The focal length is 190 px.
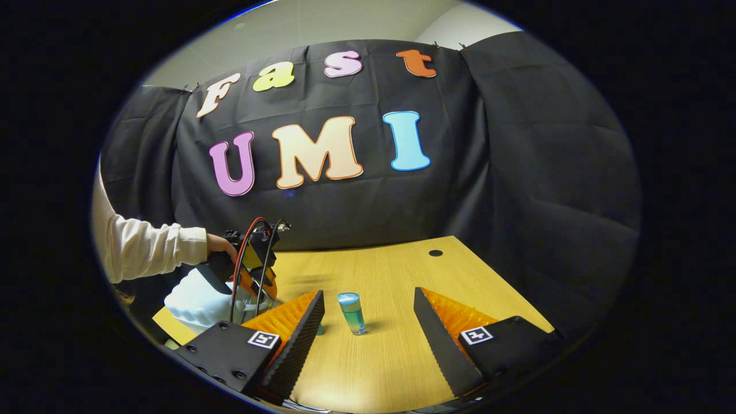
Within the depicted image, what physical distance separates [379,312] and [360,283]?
0.148m

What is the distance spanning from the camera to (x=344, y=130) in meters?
0.692

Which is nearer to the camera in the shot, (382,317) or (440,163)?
(382,317)

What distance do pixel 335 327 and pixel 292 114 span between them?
0.909 meters

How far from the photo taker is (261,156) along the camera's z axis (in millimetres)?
665

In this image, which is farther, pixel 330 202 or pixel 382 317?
pixel 330 202

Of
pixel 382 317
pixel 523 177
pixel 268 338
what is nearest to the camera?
pixel 268 338

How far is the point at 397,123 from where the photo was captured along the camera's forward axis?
687 mm

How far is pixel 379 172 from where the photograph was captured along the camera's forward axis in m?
0.722

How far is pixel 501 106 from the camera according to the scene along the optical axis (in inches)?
21.16

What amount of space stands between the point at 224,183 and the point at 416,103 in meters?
0.978

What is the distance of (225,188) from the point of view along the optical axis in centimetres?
66.3

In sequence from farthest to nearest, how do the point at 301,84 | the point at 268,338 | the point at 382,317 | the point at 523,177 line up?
1. the point at 301,84
2. the point at 523,177
3. the point at 382,317
4. the point at 268,338

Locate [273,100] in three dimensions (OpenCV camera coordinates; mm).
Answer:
(-455, -609, 633)

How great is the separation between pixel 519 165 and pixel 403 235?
0.630 meters

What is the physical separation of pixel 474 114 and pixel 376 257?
2.880 ft

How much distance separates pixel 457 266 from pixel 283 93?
1.117m

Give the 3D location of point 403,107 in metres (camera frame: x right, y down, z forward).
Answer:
(0.153, -0.529, 0.680)

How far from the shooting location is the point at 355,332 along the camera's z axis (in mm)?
316

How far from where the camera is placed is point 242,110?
23.98 inches

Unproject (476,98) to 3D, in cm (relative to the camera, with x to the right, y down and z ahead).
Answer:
(55.0, -66.3, 63.7)

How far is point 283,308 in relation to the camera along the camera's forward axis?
10.5 centimetres

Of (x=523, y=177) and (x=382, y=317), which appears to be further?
(x=523, y=177)
